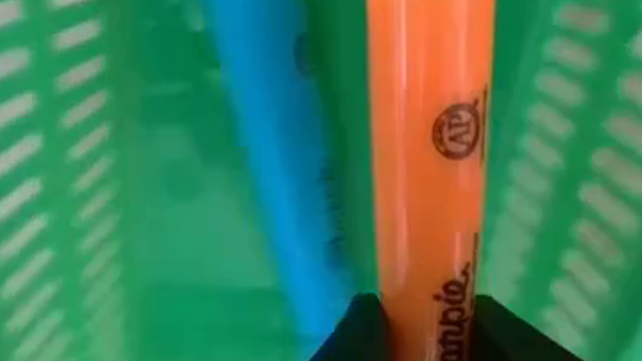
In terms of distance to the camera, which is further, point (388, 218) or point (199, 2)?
point (199, 2)

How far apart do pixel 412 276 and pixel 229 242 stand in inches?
2.75

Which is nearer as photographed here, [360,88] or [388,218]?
[388,218]

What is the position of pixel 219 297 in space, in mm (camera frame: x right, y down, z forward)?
(-26, 31, 153)

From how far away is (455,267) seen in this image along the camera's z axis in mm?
85

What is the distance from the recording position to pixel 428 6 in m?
0.074

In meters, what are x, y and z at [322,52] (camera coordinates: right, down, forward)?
(0.001, -0.027, 0.125)

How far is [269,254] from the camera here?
14.7cm

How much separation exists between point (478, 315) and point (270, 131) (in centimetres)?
5.5

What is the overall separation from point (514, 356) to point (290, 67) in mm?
69

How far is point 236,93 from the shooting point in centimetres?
11.8

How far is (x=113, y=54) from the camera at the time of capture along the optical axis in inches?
4.83

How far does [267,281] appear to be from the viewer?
15.1 cm

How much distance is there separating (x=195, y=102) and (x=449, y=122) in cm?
6.8

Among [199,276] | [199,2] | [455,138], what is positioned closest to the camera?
[455,138]

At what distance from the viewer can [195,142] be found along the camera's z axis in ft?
0.437

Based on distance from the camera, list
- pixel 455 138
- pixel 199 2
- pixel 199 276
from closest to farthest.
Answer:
1. pixel 455 138
2. pixel 199 2
3. pixel 199 276

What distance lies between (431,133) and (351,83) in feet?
0.171

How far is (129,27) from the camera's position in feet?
0.398

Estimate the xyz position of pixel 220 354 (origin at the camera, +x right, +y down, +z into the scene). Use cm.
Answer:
(-2.8, 4.9, 16.1)

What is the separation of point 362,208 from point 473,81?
67 mm

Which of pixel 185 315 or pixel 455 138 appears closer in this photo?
pixel 455 138

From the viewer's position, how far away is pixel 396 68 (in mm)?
78
